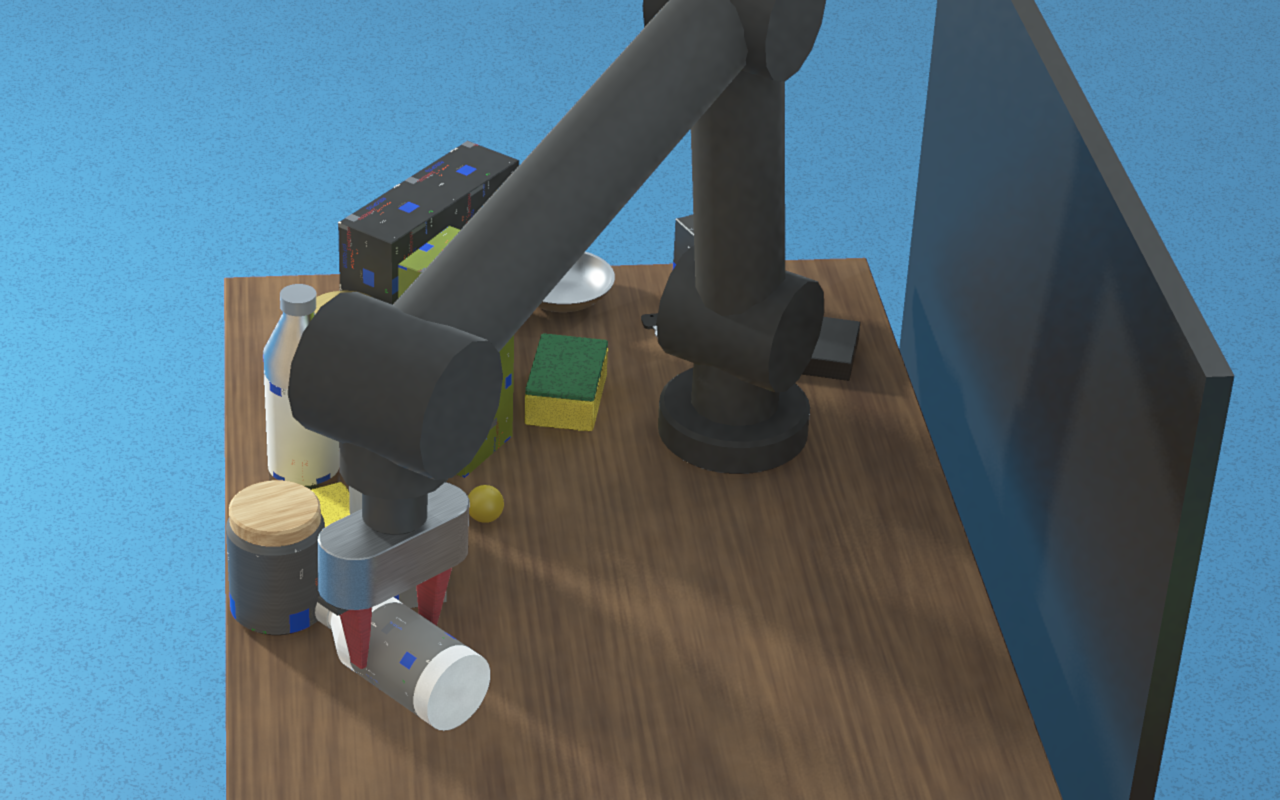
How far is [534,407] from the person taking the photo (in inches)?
98.84

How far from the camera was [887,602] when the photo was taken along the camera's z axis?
2.33m

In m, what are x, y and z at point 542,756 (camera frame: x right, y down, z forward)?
(-0.075, 0.273, 2.157)

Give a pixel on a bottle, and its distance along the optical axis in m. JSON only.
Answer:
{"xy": [417, 664], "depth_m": 2.032}

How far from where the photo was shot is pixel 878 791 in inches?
84.22

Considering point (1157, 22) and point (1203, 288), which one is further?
point (1157, 22)

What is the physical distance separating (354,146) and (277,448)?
2063 millimetres

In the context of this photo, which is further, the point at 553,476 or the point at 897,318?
the point at 897,318

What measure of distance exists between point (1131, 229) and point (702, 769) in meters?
0.52

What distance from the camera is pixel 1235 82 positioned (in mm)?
4705

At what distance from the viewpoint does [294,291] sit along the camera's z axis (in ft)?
7.67

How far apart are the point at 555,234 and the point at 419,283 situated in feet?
0.36

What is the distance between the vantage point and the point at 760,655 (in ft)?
7.44

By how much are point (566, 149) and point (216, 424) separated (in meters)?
1.78

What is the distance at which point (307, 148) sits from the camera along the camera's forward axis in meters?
4.39

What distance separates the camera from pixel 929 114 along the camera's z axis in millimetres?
2698

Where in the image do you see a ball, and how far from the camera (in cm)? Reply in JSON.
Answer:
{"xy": [485, 503], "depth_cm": 238.1}

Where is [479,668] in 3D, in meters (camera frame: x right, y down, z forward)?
(-0.117, 0.196, 2.050)

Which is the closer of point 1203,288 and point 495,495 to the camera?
point 495,495
